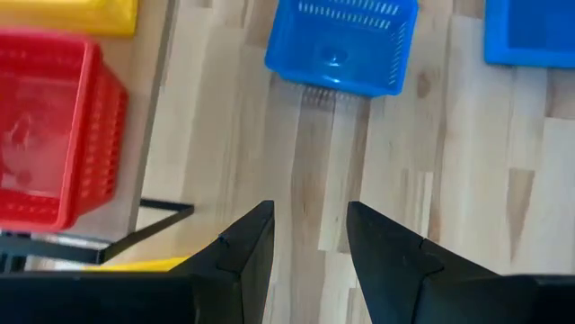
Input: In a 1x2 grid whose cells are indexed by decreasing x, which cell contains the red basket seen at (63, 91), column 1 or column 0?
Output: column 1
Input: If the yellow basket seen at (104, 17) is the target, which direction of camera turn would worsen the aim, left or right?
Output: right
Input: When adding a border on one side to centre the red basket seen at (63, 91), which side is left without a border, left or right?
Output: right
